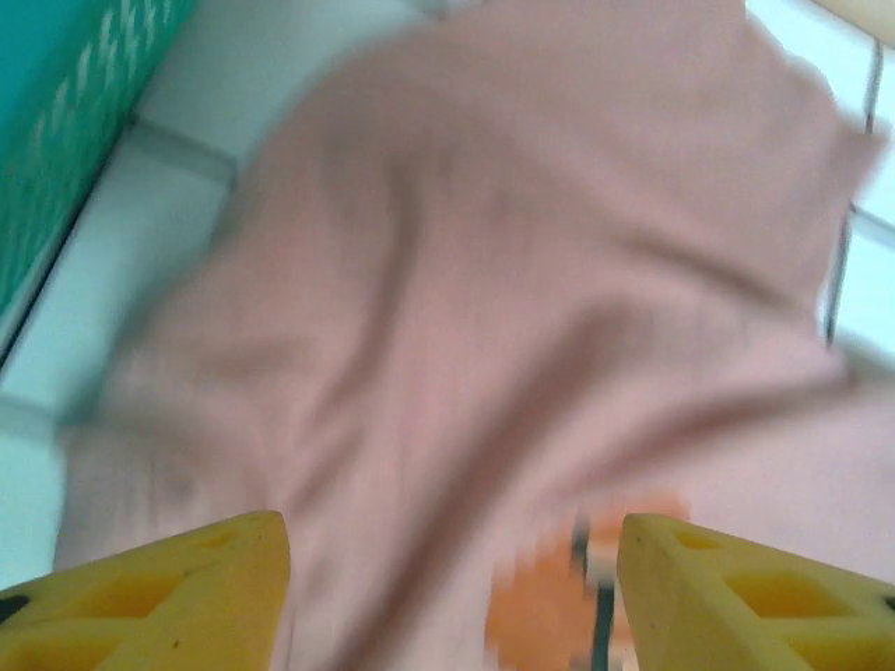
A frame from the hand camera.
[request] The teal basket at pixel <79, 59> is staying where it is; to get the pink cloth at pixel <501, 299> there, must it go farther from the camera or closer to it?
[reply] closer
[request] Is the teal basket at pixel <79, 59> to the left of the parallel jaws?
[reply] yep
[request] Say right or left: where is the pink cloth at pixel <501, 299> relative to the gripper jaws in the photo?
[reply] right
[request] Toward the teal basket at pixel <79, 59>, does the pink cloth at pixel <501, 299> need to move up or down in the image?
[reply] up
